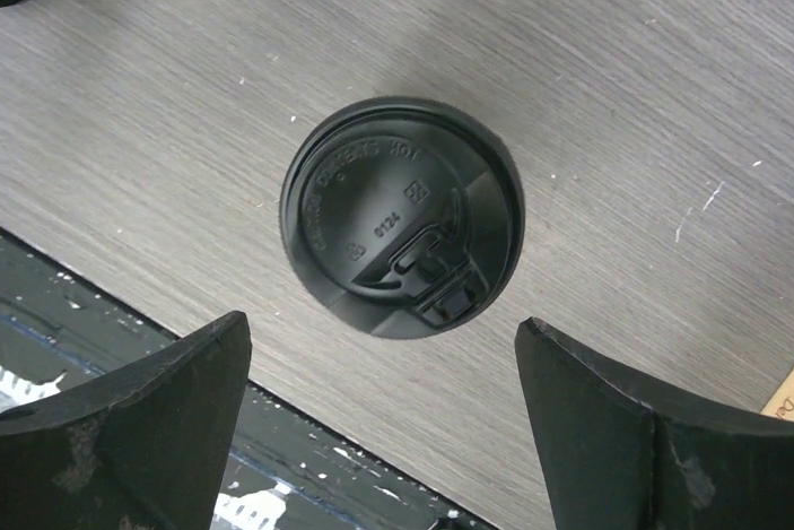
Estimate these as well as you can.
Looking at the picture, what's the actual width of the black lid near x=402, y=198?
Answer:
8.6 centimeters
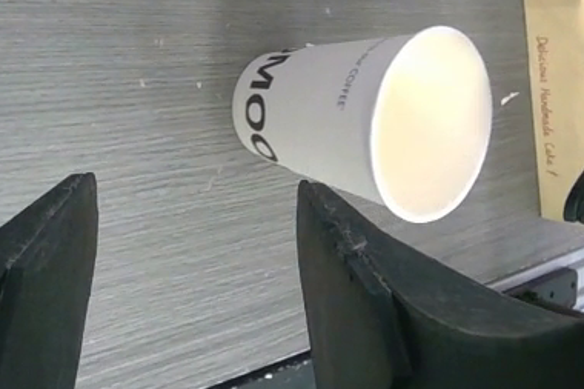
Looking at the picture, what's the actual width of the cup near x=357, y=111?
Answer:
7.5 centimeters
